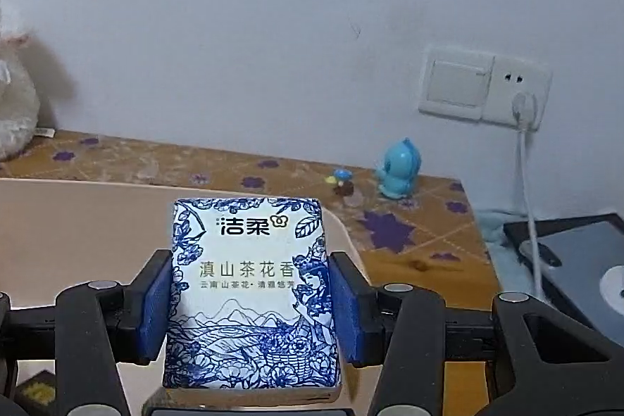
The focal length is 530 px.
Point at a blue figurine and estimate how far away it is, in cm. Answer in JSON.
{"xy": [398, 172], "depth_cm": 59.5}
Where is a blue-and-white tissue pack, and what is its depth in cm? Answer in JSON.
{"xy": [249, 302], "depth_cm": 12.6}
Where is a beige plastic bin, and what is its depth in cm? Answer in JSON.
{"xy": [22, 238], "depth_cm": 36.4}
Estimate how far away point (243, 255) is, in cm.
13.4
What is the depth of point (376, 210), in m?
0.583
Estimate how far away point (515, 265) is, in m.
0.569
